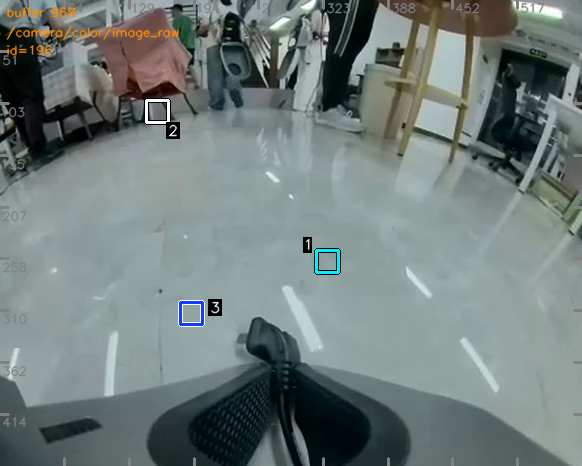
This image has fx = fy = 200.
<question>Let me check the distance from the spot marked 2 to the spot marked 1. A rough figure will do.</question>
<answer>Roughly 245 cm.</answer>
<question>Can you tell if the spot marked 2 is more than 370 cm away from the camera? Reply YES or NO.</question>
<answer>NO.</answer>
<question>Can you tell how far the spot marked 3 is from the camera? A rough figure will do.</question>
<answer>Roughly 13 cm.</answer>
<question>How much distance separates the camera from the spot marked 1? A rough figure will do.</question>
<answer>Roughly 19 cm.</answer>
